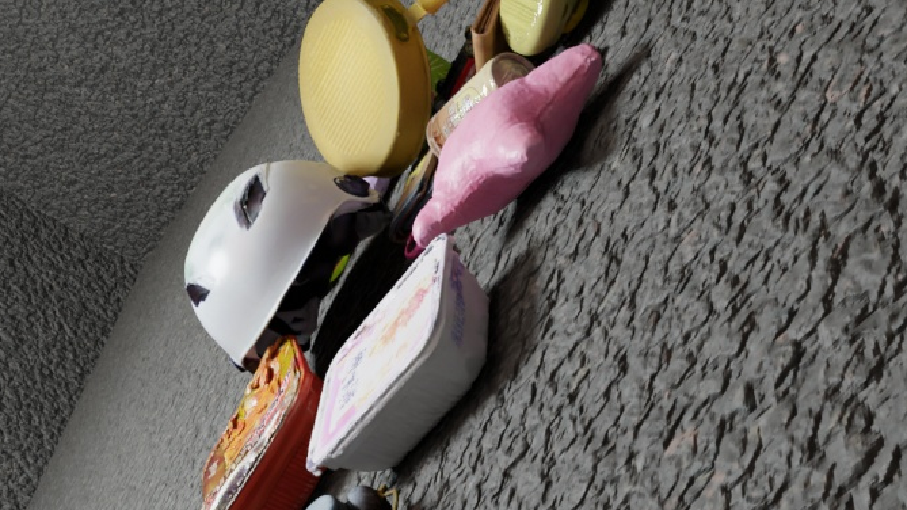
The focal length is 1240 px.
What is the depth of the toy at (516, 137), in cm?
98.0
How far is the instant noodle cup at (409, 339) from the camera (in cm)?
92.0
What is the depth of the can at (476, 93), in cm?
111.6
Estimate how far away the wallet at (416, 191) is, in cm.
122.3
